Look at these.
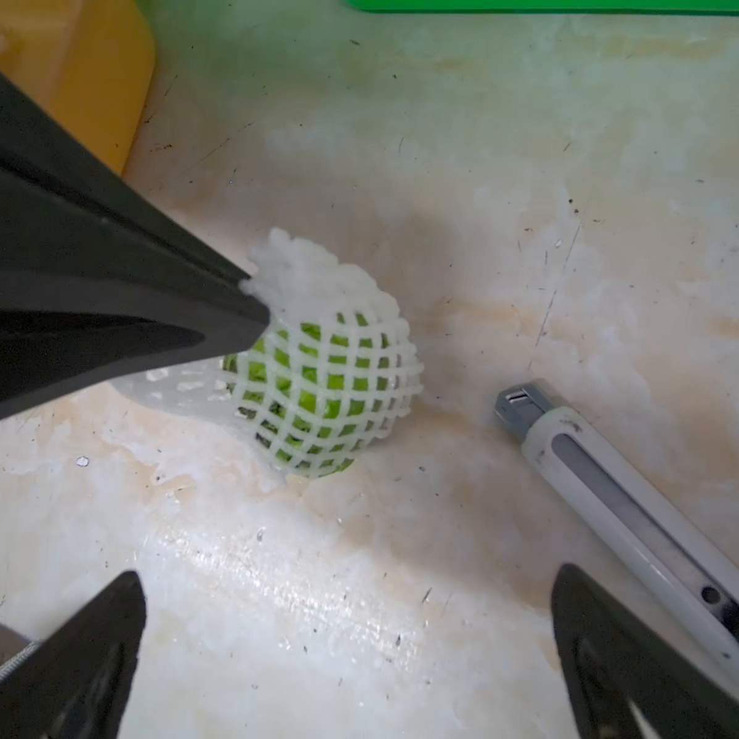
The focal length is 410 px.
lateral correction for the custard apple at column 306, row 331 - left 1.1cm
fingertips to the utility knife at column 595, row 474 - 12.7cm
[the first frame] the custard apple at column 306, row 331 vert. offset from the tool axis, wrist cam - up 4.0cm
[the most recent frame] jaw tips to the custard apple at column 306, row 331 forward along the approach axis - 5.4cm
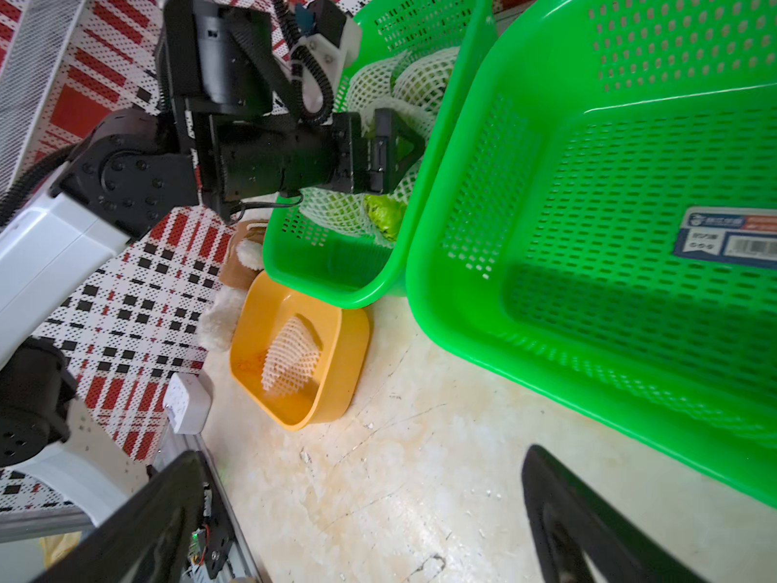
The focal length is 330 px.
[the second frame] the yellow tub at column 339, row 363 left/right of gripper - left
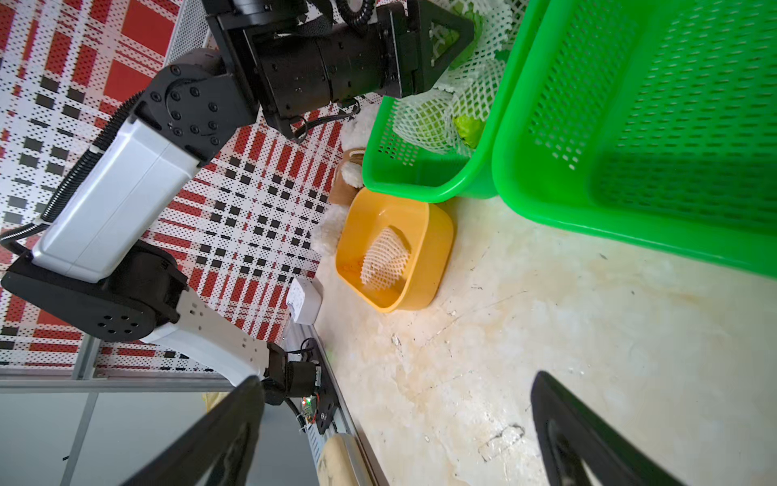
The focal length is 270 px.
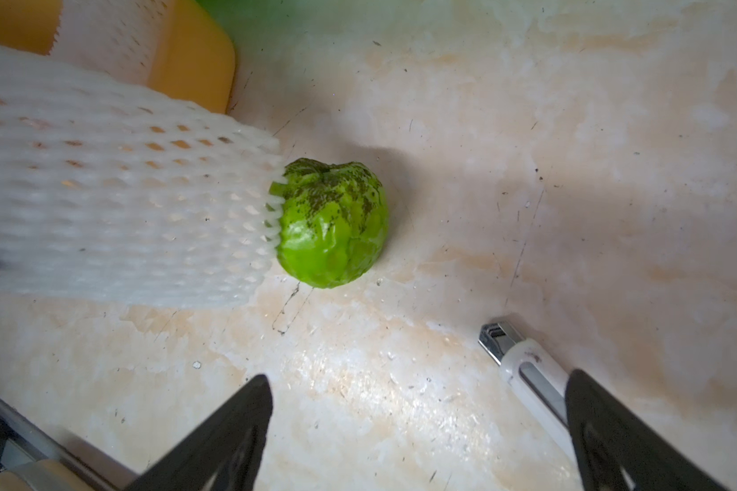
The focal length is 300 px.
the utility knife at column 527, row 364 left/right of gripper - right
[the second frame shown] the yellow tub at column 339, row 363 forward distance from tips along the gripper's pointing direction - 22.6cm
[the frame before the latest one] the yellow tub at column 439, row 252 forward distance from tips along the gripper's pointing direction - 25.1cm
